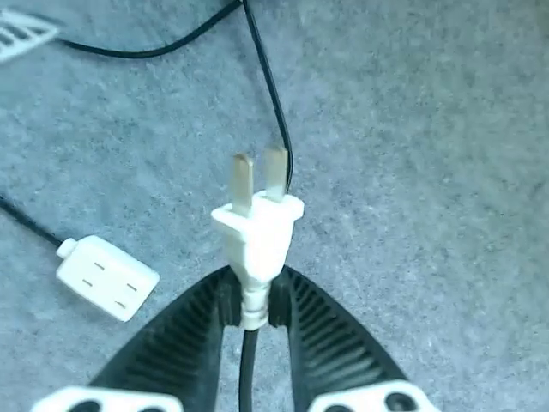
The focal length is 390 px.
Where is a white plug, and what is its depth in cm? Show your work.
Position in the image: (96, 269)
Edges: (60, 247), (144, 300)
Size in the image = sqrt((144 - 60)^2 + (300 - 247)^2) = 99 px
Real size: about 5.6 cm
Depth = focal length * real size / size in the image = 390 * 5.6 / 99 = 22.1 cm
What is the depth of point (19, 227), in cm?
22.9
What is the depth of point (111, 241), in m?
0.236
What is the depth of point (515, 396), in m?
0.279
